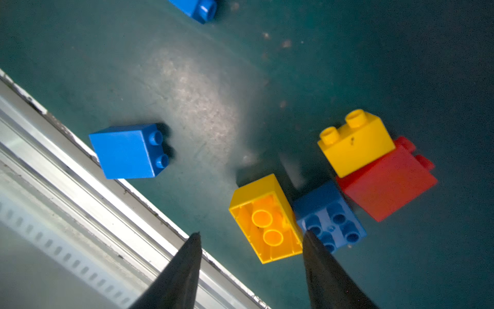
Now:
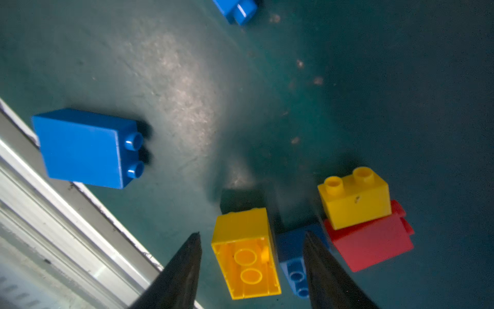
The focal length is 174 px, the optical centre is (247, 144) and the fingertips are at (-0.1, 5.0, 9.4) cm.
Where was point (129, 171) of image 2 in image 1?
[157, 162]
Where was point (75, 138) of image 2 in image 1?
[116, 144]
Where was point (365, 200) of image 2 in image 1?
[361, 140]
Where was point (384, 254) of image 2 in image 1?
[405, 194]
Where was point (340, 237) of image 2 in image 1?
[349, 185]
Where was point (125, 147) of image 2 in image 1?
[150, 143]
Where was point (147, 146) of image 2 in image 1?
[167, 142]
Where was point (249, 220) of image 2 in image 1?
[259, 186]
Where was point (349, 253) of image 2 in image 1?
[364, 201]
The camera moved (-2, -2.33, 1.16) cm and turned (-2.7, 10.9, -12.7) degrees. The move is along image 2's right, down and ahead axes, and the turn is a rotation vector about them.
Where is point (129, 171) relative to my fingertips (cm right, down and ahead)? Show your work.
Match in image 1: (157, 162)
Lens distortion: small
With the camera's turn undone = (157, 162) rotated by (2.7, -10.9, 12.7) degrees = (109, 129)
Parallax in y = 129 - 171 = -42 px
Pixels from centre = 129 - 144 = -15 px
Depth = (focal length * move down - pixels from centre * move ahead) / parallax = (174 * (-2.33) - (-15) * 1.16) / (-42) = (-405.42 - (-17.4)) / (-42) = -388.02 / (-42) = 9.2 cm
Right of the camera = (x - centre x) * depth / focal length = (129 - 247) * 9.2 / 174 = -6.2 cm
Down from the camera = (y - centre y) * depth / focal length = (171 - 144) * 9.2 / 174 = 1.4 cm
From the fingertips = (right, down, depth) - fingertips = (-6.2, 1.4, 9.2) - (-0.1, 5.0, 9.4) = (-6.1, -3.6, -0.2) cm
Would the fingertips close on that exact spot? no
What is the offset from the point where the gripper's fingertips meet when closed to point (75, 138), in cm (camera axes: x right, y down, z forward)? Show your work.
Match in image 1: (116, 144)
Lens distortion: small
With the camera's turn undone = (116, 144) rotated by (2.7, -10.9, 12.7) degrees = (59, 96)
Parallax in y = 96 - 138 = -42 px
Pixels from centre = 96 - 144 = -48 px
Depth = (focal length * move down - pixels from centre * move ahead) / parallax = (174 * (-2.33) - (-48) * 1.16) / (-42) = (-405.42 - (-55.68)) / (-42) = -349.74 / (-42) = 8.3 cm
Right of the camera = (x - centre x) * depth / focal length = (75 - 247) * 8.3 / 174 = -8.2 cm
Down from the camera = (y - centre y) * depth / focal length = (138 - 144) * 8.3 / 174 = -0.3 cm
From the fingertips = (right, down, depth) - fingertips = (-8.2, -0.3, 8.3) - (-0.1, 5.0, 9.4) = (-8.1, -5.3, -1.1) cm
Would the fingertips close on that exact spot? no
